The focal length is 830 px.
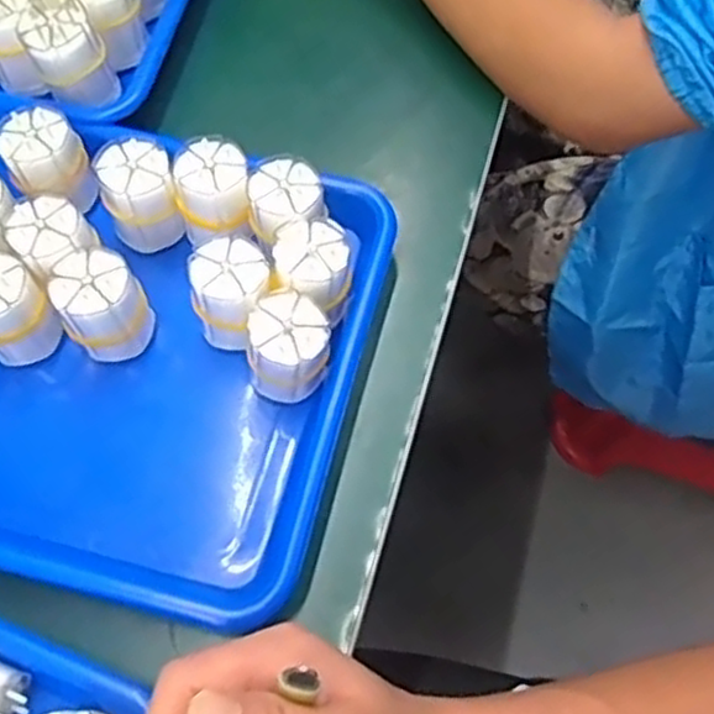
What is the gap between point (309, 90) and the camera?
543mm

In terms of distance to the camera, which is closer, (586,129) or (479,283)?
(586,129)

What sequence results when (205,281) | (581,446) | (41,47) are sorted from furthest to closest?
(581,446) → (41,47) → (205,281)

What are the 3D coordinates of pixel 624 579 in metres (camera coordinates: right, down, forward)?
(0.373, 0.310, 1.152)

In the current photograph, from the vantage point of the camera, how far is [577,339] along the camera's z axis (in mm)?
787

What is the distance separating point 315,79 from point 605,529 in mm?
848

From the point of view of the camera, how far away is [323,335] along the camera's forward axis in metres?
0.398

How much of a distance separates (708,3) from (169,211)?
298 millimetres

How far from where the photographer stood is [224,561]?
413mm

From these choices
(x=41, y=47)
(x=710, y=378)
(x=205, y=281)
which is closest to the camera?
(x=205, y=281)

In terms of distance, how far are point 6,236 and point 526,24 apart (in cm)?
31.5

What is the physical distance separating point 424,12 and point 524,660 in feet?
2.862

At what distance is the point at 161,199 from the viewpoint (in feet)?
1.451

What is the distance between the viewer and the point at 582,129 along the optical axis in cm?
49.7

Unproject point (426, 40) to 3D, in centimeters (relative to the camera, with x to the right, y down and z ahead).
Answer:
(4.7, -21.1, 54.5)

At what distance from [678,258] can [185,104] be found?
41.1cm

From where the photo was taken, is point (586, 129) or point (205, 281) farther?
point (586, 129)

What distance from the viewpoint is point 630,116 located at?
18.69 inches

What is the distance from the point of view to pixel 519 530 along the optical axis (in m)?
1.109

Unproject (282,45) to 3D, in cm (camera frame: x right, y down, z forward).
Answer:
(-4.9, -20.8, 55.0)

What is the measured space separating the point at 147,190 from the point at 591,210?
41.3 cm

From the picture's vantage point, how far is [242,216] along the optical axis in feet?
1.488

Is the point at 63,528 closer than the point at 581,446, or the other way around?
the point at 63,528
